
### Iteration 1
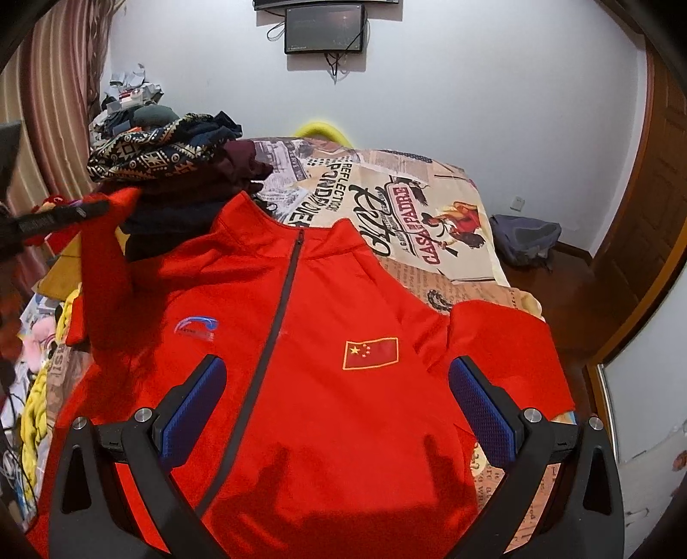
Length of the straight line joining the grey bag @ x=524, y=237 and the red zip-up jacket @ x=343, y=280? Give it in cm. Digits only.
127.7


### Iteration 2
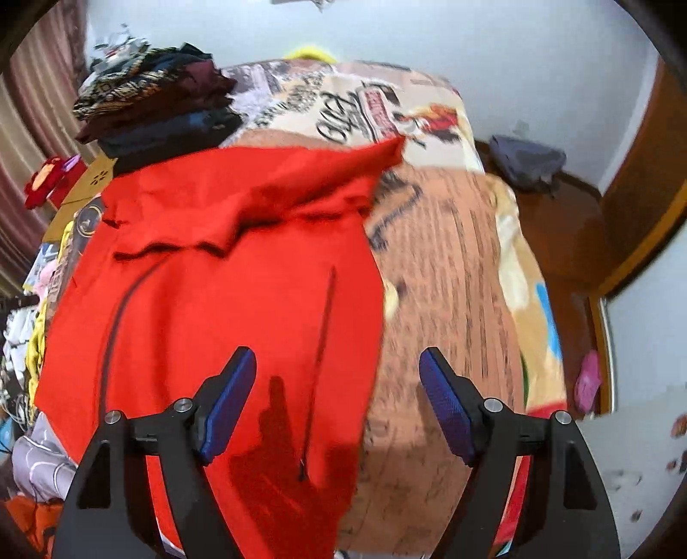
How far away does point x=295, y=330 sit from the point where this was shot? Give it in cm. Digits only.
16.2

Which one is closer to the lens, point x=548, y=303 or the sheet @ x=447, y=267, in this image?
sheet @ x=447, y=267

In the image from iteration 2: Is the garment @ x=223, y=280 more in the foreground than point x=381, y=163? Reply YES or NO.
YES

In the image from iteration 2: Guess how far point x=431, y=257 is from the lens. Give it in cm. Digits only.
20.7

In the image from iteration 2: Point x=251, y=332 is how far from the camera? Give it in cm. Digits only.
16.3

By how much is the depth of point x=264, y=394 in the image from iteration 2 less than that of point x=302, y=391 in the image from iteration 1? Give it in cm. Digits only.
9.0

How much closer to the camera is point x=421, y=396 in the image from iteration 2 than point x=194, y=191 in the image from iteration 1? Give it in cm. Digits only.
19.0

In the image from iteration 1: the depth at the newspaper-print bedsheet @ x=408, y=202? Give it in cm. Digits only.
58.4

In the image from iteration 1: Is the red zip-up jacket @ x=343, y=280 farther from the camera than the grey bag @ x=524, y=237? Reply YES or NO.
NO

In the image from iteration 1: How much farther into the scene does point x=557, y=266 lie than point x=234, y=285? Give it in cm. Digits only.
93.3

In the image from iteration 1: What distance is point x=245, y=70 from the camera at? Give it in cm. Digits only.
104.8

